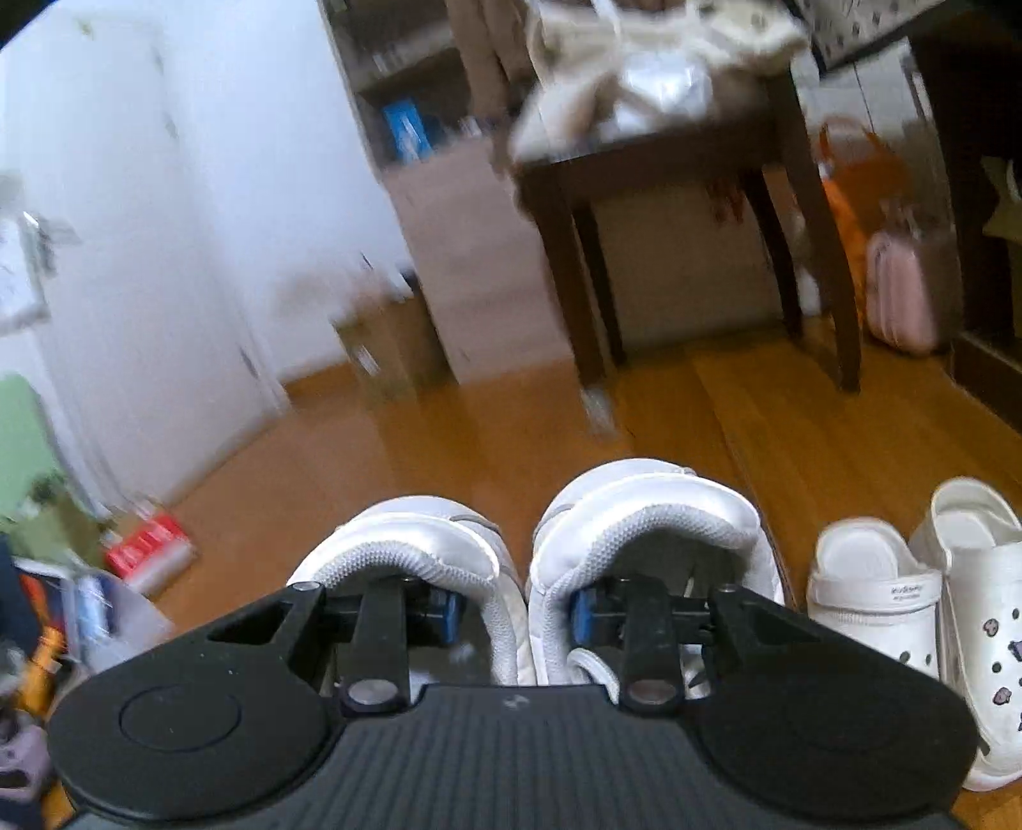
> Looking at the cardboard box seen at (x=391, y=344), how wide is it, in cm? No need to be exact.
24 cm
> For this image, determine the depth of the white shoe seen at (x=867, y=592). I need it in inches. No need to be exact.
8 in
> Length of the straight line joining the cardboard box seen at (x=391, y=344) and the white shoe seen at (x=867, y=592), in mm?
1130 mm
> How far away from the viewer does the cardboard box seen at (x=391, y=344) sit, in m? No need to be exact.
1.15 m
